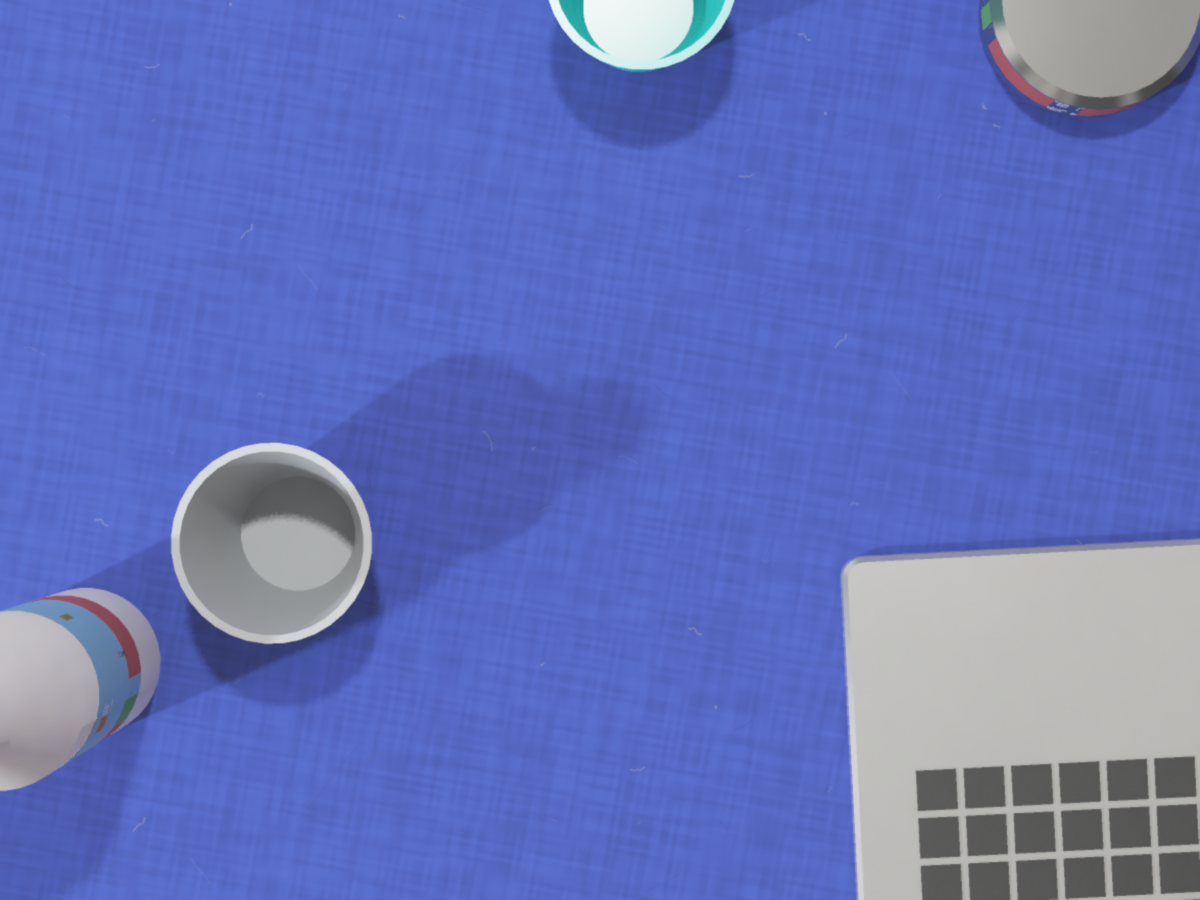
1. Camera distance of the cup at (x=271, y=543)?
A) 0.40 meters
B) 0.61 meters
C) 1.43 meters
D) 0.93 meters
D)
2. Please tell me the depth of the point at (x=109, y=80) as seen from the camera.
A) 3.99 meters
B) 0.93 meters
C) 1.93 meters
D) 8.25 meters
B)
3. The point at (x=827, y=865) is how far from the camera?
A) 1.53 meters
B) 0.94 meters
B)
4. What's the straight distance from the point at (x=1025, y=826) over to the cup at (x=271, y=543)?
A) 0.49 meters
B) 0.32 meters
B)
